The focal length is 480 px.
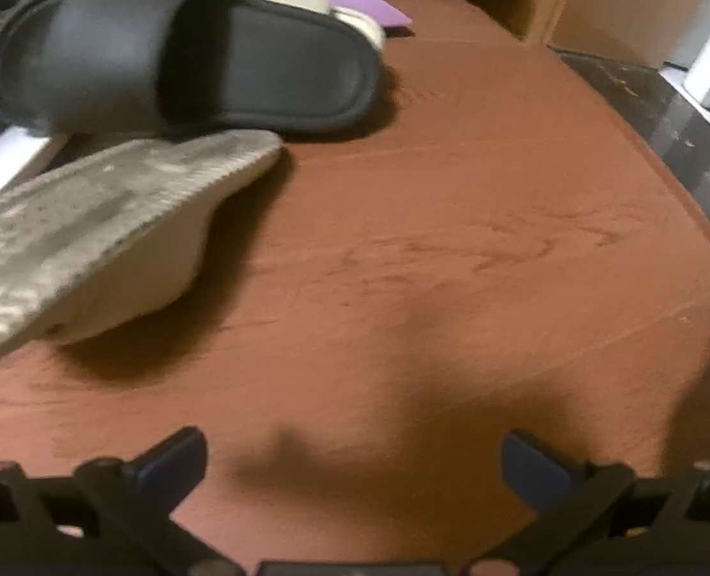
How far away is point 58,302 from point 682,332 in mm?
382

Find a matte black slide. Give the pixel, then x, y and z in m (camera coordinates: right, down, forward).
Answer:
(181,61), at (-0.111, -0.149, 0.267)

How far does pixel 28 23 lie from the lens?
22.1 cm

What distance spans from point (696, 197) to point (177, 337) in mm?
514

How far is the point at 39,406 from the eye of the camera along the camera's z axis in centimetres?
19.9

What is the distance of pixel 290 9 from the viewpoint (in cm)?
28.7

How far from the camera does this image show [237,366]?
232 millimetres

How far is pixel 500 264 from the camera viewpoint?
0.979 ft

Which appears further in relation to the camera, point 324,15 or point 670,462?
point 324,15

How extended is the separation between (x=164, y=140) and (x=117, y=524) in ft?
0.857

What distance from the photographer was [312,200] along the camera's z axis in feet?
1.002

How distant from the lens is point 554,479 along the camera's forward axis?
102 millimetres

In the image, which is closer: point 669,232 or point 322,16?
point 322,16

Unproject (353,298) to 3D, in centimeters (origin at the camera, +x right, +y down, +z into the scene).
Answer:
(-0.1, 0.6, 26.6)

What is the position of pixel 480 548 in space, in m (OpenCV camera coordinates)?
(0.061, 0.124, 0.196)

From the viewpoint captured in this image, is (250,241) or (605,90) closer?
(250,241)

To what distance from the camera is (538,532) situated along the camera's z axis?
67mm

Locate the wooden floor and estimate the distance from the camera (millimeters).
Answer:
(444, 243), 301 millimeters

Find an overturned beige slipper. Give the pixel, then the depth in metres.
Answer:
(91, 238), 0.163 metres

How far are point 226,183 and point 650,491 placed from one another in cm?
23.6
